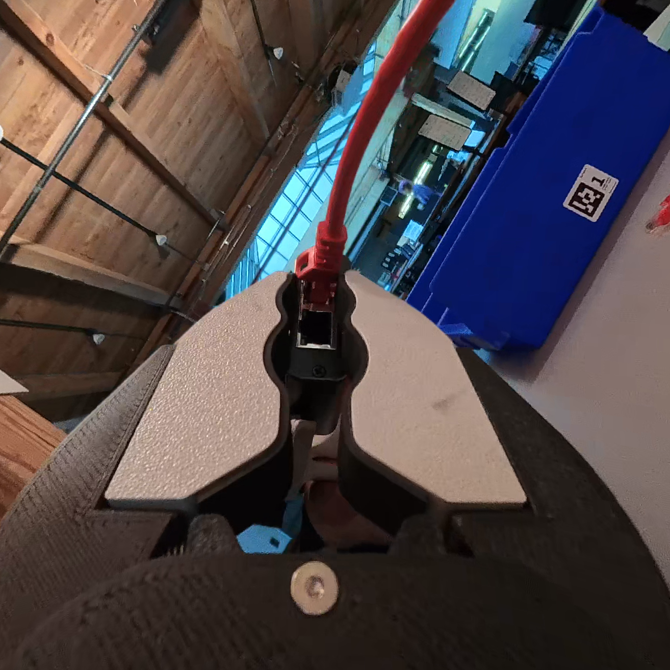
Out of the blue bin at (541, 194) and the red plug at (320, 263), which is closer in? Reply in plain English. The red plug, it seems.
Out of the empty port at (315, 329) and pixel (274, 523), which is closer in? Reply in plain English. The empty port at (315, 329), it seems.
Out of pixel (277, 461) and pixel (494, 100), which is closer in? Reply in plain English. Pixel (277, 461), it seems.
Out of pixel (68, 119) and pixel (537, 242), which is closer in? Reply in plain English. Pixel (537, 242), it seems.
